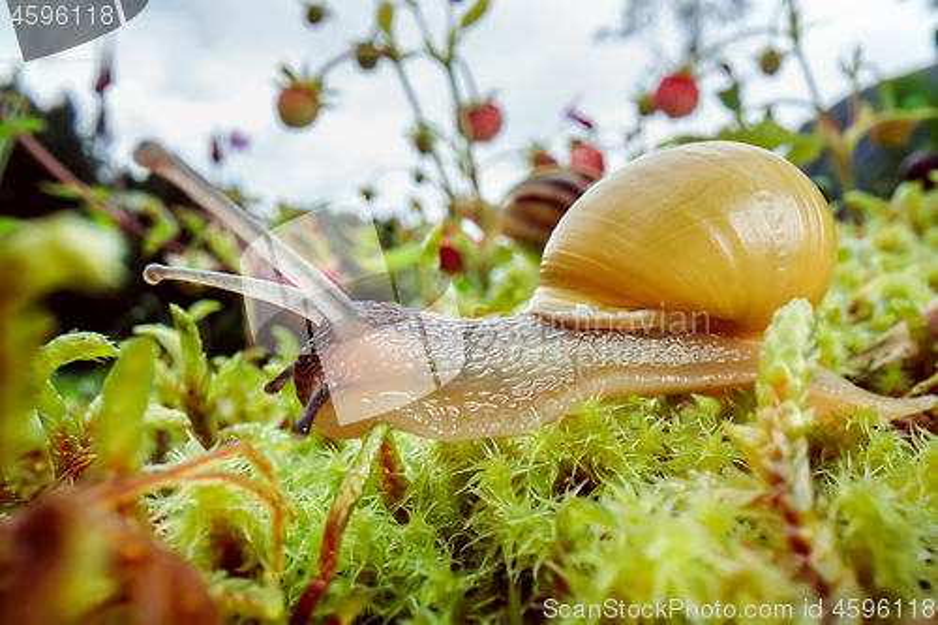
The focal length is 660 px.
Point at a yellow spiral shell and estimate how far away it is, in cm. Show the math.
Pixel: (689, 243)
Opposite edges: (543, 269), (832, 216)
Apparent size = √((832 - 543)² + (269 - 216)²) = 294 px
Real size ≈ 2.0 cm
Distance = focal length × real size / apparent size = 660 × 2.0 / 294 = 4.5 cm
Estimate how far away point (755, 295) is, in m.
0.04
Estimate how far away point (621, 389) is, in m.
0.04
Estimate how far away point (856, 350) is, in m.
0.06
